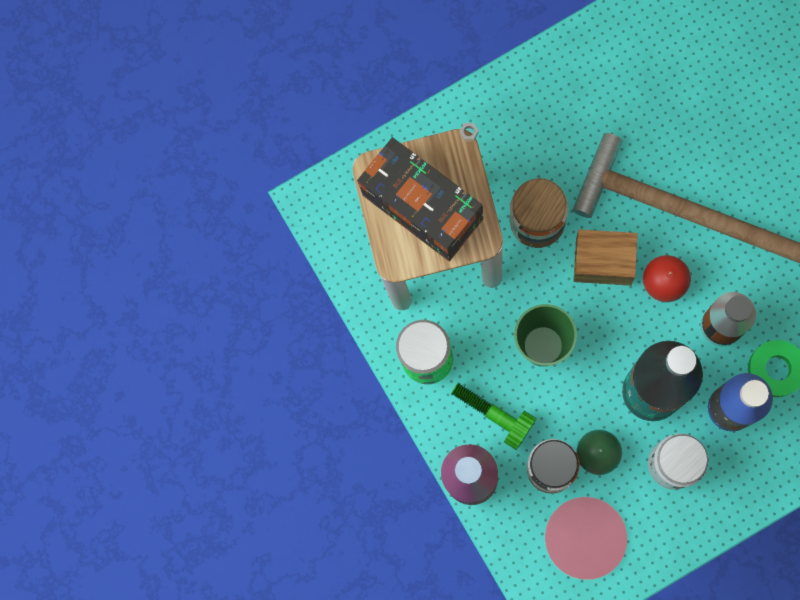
1. If you stretched a string from the coaster at (586, 538) straight to the bottle at (728, 319), how long would it be? Measure in feet. No need to be exact. Leave out the unit.
1
2. Where along the depth axis is the jar at (538, 213), counting from the camera? Measure in feet. No need to be exact. Leave out the unit.
6
3. What's the spatial distance between the spot at (215, 510) and the spot at (632, 375)? Measure in feet. No need to be exact. Leave out the unit.
4
4. From the jar at (538, 213), how far is the spot at (258, 343)? Measure in feet. No need to be exact. Leave out the unit.
3
5. What's the camera depth reading for the coaster at (586, 538)? Measure in feet. No need to be exact. Leave out the unit.
6
